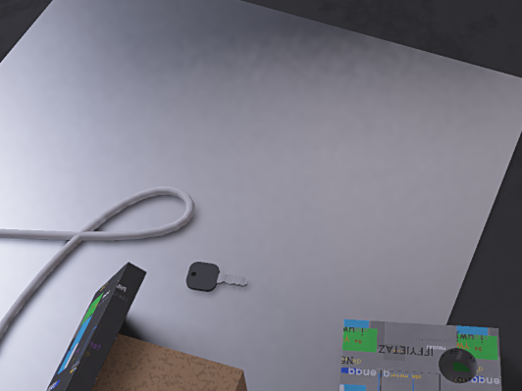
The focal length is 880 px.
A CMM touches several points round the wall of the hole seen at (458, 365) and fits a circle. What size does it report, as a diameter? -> 25 mm.
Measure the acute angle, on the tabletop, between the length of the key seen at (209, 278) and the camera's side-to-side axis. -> 12 degrees.
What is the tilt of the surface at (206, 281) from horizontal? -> 0 degrees.
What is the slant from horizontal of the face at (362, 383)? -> 0 degrees.
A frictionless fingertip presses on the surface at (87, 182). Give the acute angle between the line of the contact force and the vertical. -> 0 degrees.
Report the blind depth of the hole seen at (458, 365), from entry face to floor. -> 21 mm.
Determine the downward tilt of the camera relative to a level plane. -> 54 degrees.
